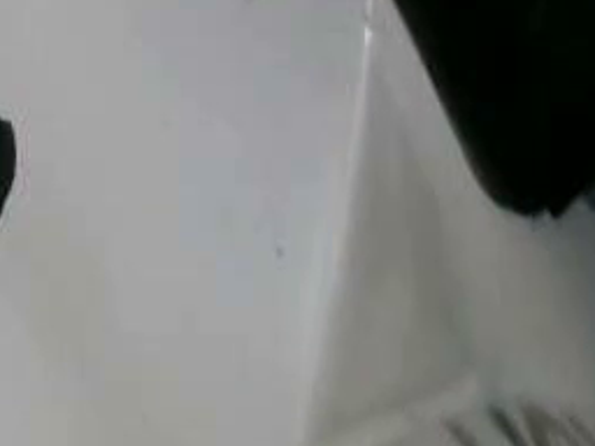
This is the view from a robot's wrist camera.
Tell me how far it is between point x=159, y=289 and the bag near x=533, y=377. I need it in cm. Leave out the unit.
17.3
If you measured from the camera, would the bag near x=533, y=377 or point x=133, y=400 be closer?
bag near x=533, y=377
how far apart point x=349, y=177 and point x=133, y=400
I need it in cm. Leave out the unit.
20.5
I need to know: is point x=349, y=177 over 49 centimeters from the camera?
No
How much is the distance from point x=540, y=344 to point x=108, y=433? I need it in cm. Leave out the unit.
30.3
